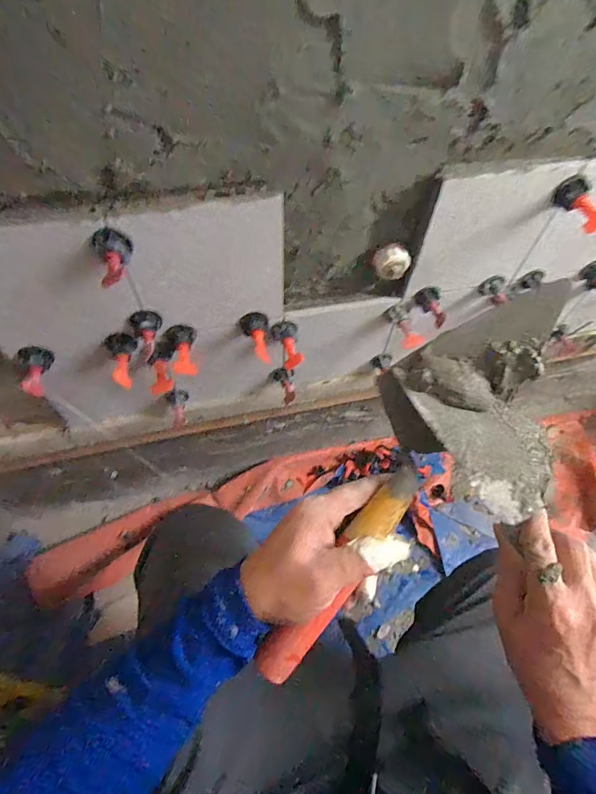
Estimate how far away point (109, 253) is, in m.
0.319
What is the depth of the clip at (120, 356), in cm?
43.3
